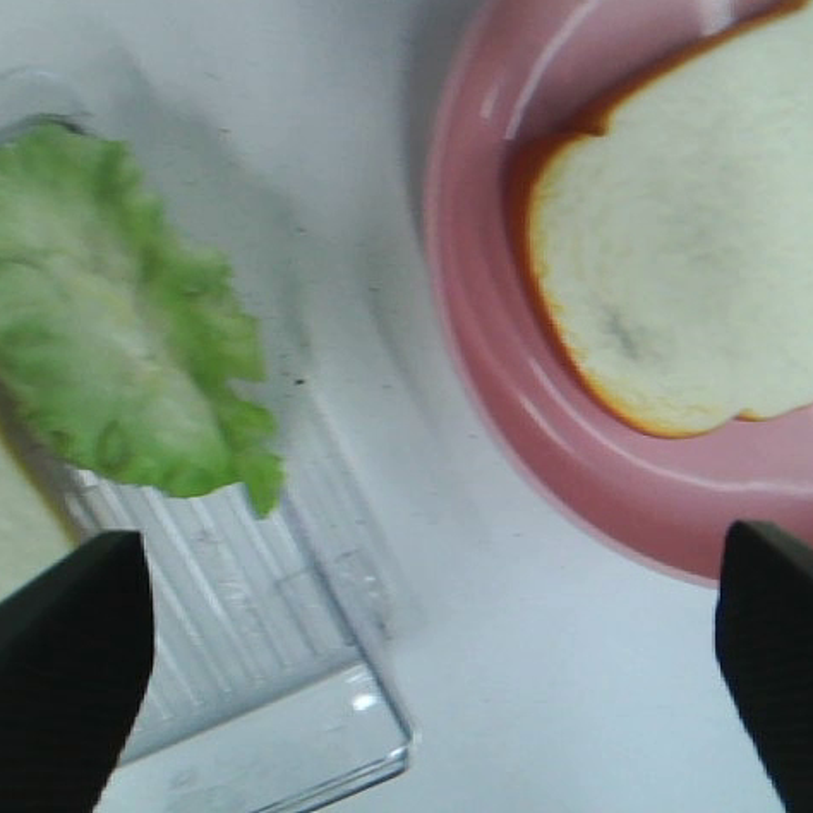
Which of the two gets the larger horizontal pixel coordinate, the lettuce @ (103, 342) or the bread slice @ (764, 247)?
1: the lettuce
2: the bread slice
2
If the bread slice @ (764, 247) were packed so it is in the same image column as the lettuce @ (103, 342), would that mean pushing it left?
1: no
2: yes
2
